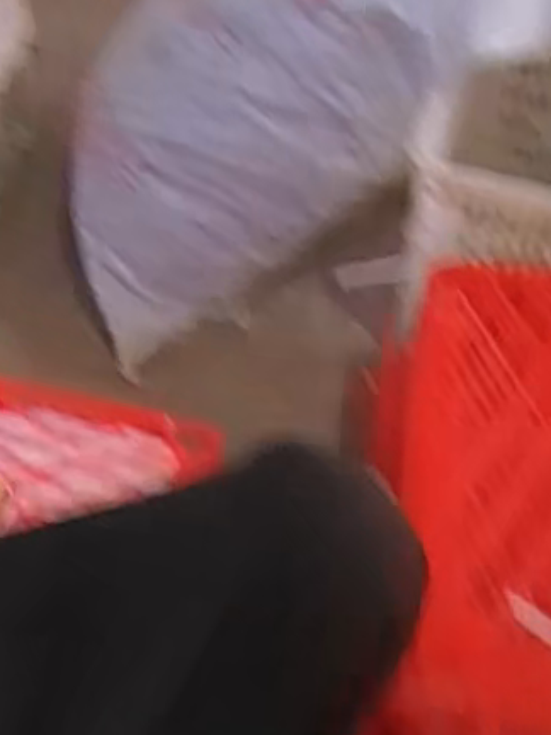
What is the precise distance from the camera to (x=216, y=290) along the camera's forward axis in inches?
42.61

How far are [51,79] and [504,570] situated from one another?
30.95 inches

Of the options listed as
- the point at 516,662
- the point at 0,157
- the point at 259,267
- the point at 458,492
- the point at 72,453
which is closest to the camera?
the point at 516,662

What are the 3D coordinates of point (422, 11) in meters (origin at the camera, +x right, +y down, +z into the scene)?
(0.144, -0.350, 0.975)

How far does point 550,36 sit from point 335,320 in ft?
1.263

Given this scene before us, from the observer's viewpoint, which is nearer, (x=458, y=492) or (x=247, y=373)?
(x=458, y=492)

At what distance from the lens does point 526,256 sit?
95.1 cm

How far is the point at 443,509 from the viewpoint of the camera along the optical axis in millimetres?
734

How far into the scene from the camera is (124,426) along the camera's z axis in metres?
0.840

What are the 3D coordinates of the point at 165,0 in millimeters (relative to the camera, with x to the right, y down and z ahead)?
(-105, -352, 977)

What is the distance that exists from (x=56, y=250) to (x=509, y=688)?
0.775 metres

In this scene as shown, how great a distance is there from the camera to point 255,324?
45.42 inches

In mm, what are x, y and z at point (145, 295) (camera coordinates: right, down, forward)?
(-136, -77, 1088)

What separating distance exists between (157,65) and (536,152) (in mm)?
471

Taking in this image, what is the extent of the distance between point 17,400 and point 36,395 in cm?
1.5

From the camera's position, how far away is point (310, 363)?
46.04 inches

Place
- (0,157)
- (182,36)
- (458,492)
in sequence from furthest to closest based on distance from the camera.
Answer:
(0,157) > (182,36) > (458,492)

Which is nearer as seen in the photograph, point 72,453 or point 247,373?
point 72,453

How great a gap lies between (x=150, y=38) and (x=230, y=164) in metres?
0.142

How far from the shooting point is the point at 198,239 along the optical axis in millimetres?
1056

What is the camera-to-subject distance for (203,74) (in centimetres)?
97.7

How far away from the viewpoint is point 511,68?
108.7cm
